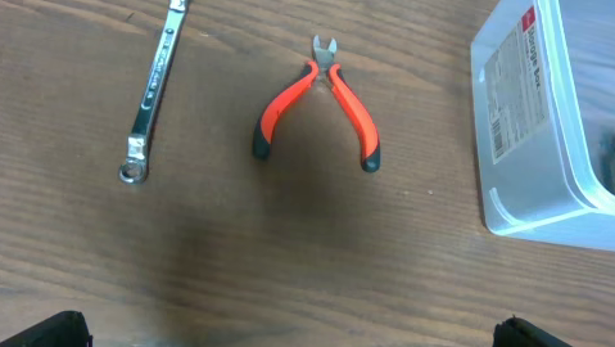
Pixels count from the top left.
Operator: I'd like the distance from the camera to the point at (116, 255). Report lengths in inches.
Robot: 9.2 inches
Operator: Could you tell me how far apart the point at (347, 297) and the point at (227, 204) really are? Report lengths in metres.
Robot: 0.092 metres
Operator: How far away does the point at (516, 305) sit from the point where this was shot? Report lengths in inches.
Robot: 10.6 inches
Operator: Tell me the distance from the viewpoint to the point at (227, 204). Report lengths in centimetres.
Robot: 25.7 centimetres
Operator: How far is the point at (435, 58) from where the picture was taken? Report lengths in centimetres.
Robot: 33.4 centimetres
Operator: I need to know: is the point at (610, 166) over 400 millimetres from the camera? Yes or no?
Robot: No
